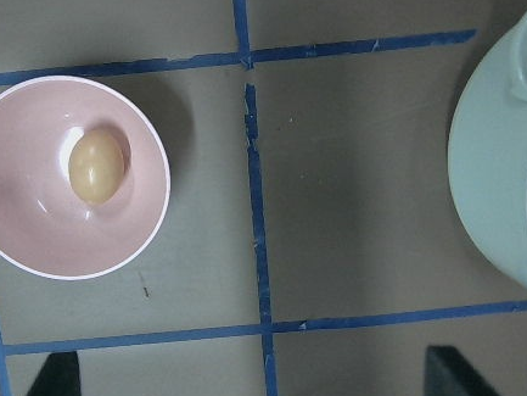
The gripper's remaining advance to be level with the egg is 0.27 meters.
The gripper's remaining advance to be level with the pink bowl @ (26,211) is 0.29 meters.
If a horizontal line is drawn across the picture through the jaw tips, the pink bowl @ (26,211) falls above it.
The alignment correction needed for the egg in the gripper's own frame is 0.09 meters to the left and 0.03 meters up.
